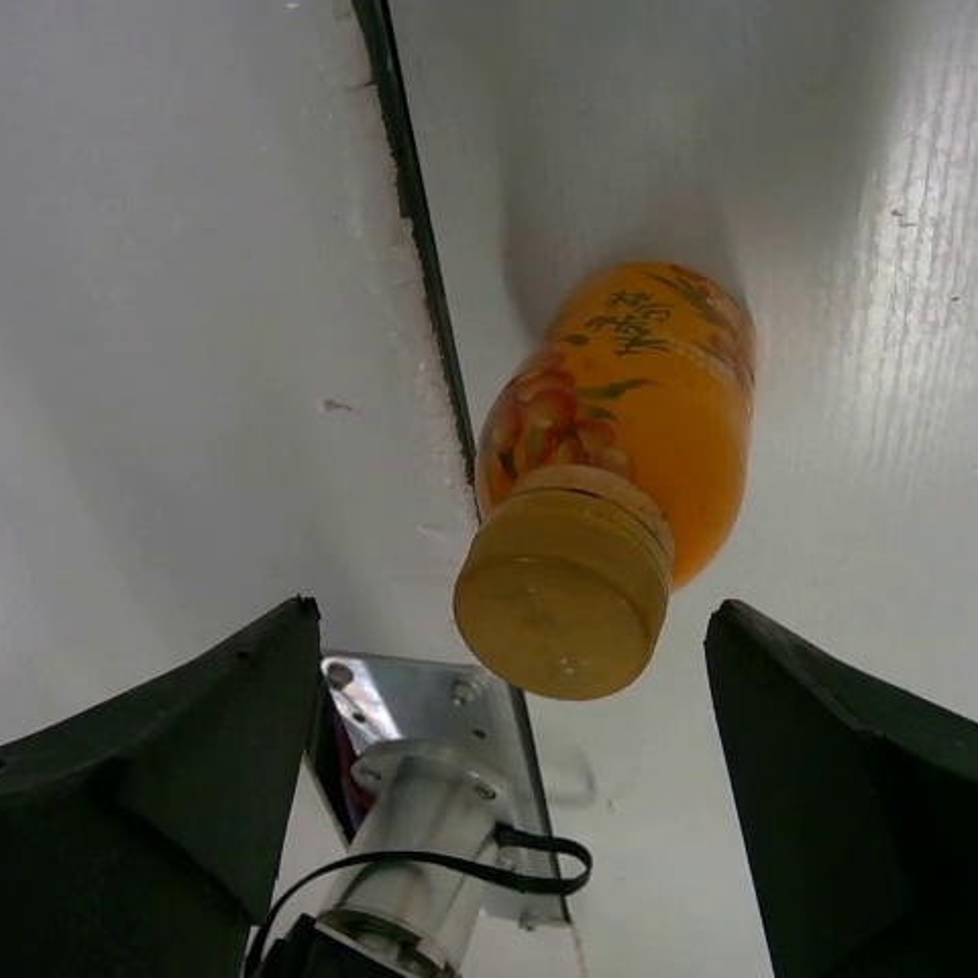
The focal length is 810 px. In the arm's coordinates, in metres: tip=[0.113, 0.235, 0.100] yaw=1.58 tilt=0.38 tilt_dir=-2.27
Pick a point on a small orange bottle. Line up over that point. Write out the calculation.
Small orange bottle: pixel (614, 443)
Spot straight below the gripper: (511, 615)
Gap right in the picture ~ 0.012 m
Gap up in the picture ~ 0.022 m
Picture right, in the arm's axes = (cos(yaw), sin(yaw)) = (cos(1.58), sin(1.58)) = (-0.009, 1.000)
Picture up, in the arm's axes = (-sin(yaw), cos(yaw)) = (-1.000, -0.009)
Move = gap right * picture right + gap up * picture up = 0.012 * (-0.009, 1.000) + 0.022 * (-1.000, -0.009) = (-0.022, 0.012) m
Target = tip + move = (0.113, 0.235) + (-0.022, 0.012) = (0.091, 0.247) m
Distance to move = sqrt((-0.022)**2 + 0.012**2) = 0.025 m
Lined up already (within 0.02 m)? 0.025 >= 0.02, so no
